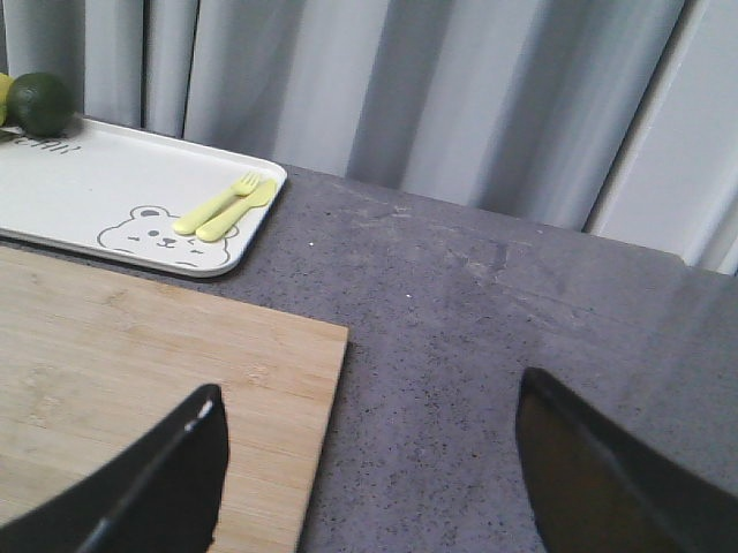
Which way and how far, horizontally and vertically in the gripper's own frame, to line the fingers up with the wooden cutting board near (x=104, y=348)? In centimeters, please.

17.5 centimeters left, then 11.2 centimeters down

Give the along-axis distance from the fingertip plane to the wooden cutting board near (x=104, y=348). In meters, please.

0.230 meters

